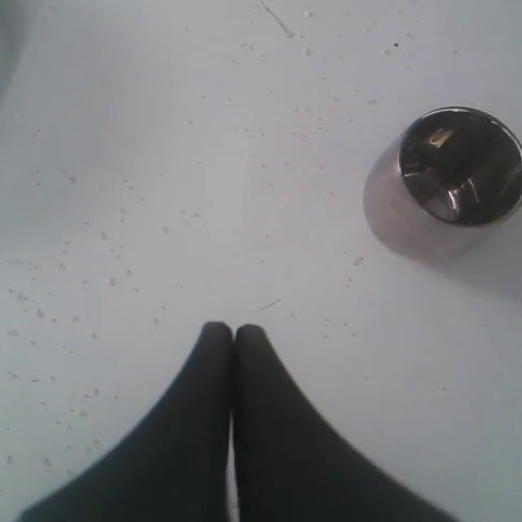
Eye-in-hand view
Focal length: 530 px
1. How long do you think the small steel cup near 451,178 is? In centimetres, please.
9.4 centimetres
2. Is the small steel cup near 451,178 small enough across to fit a 3 centimetres opening? True or false?
False
3. Give me the range from the camera to the small steel cup near 451,178. In centimetres, please.
32.3 centimetres
